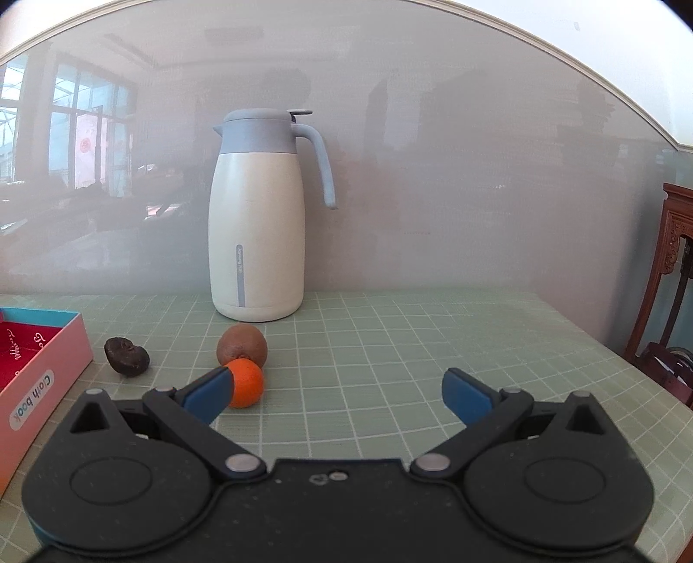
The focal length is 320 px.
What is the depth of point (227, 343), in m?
0.273
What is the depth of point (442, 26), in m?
0.392
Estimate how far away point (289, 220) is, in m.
0.372
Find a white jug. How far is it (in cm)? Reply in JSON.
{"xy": [256, 202], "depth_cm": 34.6}
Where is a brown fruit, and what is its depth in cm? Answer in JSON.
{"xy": [241, 341], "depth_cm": 27.7}
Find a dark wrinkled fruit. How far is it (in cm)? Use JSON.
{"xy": [128, 358], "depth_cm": 25.9}
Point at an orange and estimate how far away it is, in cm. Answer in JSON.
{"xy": [249, 382], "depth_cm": 23.9}
